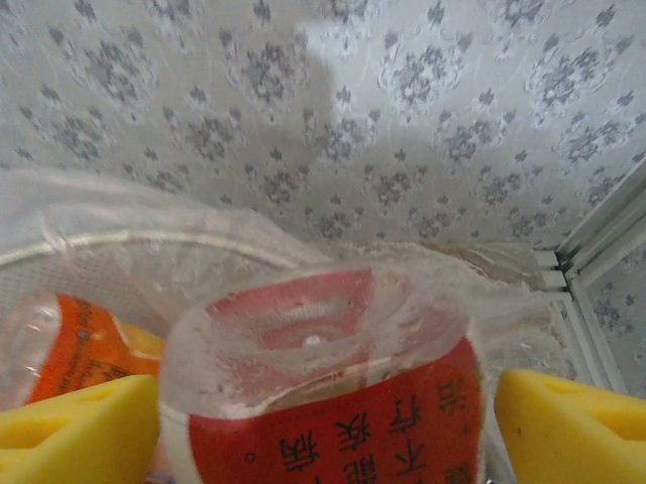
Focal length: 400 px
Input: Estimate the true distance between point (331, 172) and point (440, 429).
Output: 33.3cm
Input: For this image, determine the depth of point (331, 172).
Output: 38.7cm
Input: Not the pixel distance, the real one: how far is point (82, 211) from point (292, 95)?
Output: 20.5cm
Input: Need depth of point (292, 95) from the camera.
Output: 31.3cm
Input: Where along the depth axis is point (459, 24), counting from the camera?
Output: 26.8cm
